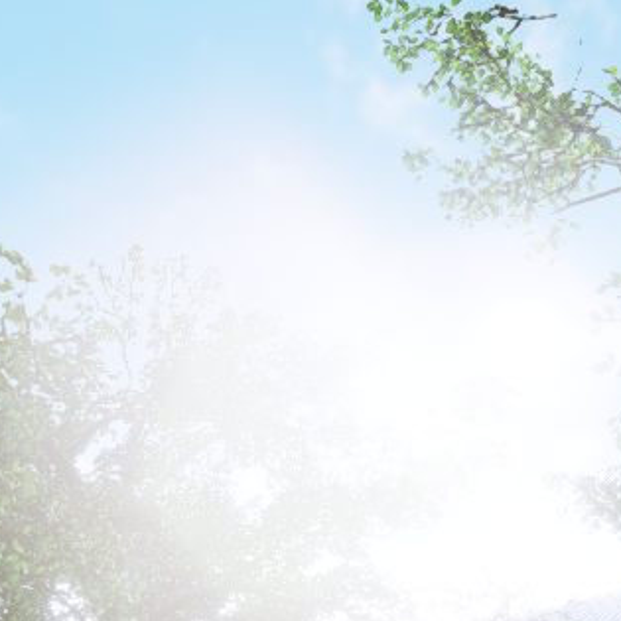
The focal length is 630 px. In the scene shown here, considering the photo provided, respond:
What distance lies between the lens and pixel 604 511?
1086 cm

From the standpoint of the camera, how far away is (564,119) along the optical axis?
933 centimetres

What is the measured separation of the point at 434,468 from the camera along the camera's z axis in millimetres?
6186

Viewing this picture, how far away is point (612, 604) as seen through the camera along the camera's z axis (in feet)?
61.0
